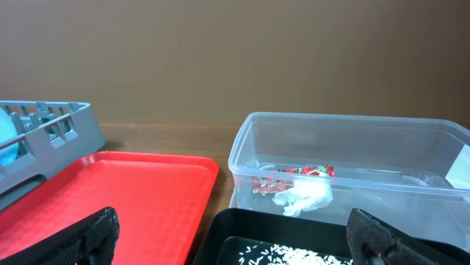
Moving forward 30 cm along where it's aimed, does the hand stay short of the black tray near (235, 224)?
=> No
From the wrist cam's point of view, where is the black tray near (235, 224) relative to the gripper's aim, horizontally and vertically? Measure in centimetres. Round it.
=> 0 cm right / 16 cm down
